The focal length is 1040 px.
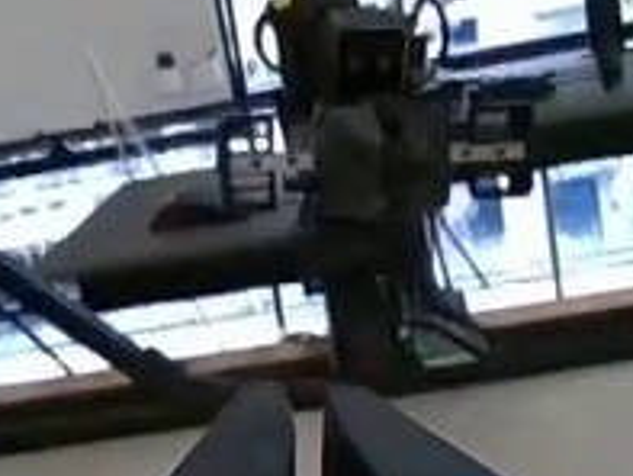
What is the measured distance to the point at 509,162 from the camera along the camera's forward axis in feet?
2.011

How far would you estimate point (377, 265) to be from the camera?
2.390 ft

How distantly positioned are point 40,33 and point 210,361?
109.40 inches

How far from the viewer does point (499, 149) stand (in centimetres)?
61.1

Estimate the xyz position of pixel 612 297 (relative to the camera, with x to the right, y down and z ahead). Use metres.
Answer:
(0.227, 0.047, 0.839)

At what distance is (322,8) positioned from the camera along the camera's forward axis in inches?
23.71

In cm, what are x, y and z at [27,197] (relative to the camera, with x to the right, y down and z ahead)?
(-97.2, -13.4, 342.7)

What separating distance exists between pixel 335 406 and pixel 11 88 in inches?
136.52

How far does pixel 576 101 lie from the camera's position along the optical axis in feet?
3.995

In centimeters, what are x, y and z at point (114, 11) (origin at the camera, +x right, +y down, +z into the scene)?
(-66.1, -73.3, 334.8)

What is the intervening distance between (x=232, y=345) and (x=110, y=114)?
2.686 m

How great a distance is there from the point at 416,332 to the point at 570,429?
5.77 inches

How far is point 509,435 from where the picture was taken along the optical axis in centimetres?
65.8

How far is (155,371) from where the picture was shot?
0.775m

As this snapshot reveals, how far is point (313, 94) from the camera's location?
0.605 m

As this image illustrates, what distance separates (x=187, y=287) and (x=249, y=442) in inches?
42.40

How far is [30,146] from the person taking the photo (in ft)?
11.202

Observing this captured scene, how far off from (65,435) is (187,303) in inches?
15.72
